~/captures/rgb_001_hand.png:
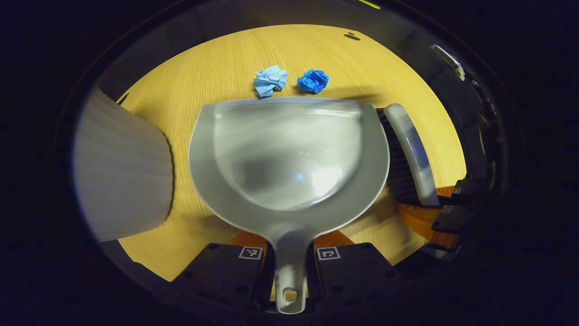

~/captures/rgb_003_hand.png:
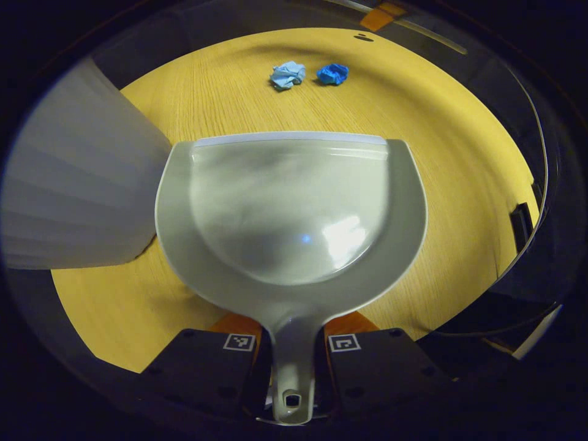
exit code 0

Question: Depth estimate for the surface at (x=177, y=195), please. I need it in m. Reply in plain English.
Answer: Looks like 0.126 meters.

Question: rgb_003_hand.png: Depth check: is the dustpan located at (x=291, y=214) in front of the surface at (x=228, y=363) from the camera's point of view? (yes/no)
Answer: No

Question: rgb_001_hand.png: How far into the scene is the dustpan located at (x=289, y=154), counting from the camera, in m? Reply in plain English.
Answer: Roughly 0.137 meters.

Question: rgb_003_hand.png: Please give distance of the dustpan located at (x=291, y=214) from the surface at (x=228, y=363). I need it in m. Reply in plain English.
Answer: Just about 0.110 meters.

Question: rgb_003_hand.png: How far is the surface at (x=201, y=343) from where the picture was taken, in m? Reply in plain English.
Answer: Estimated at 0.064 meters.

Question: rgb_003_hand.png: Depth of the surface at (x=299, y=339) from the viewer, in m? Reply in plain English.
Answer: Maybe 0.089 meters.

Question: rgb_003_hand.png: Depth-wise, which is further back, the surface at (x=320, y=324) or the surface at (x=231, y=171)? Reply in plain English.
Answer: That's the surface at (x=231, y=171).

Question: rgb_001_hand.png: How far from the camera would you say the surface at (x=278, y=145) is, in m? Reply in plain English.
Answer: Around 0.137 meters.

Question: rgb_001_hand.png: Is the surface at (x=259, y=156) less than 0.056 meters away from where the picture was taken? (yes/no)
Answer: No

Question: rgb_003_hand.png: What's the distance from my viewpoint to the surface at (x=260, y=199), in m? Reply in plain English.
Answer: About 0.137 meters from the camera.

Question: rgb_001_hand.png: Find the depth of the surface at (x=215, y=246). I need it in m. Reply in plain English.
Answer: About 0.072 meters.

